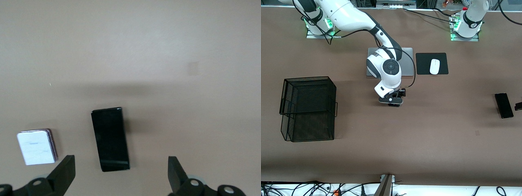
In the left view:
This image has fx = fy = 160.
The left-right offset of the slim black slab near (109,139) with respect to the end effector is 4.3 cm left.
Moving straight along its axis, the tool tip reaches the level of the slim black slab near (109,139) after 20.6 cm.
